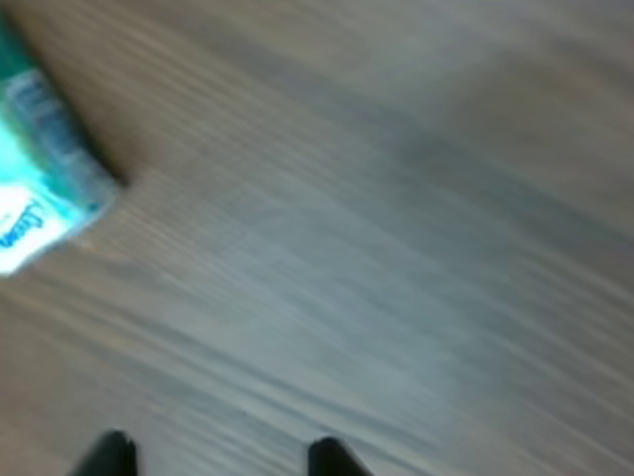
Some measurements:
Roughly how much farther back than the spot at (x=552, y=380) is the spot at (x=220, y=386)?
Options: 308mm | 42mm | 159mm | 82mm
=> 42mm
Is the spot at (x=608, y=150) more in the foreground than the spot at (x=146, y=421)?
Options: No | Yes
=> Yes
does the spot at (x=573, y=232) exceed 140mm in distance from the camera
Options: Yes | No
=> Yes
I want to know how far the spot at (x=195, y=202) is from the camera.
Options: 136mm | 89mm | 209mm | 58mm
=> 209mm
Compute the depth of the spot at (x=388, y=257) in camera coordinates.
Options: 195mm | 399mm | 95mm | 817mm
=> 195mm
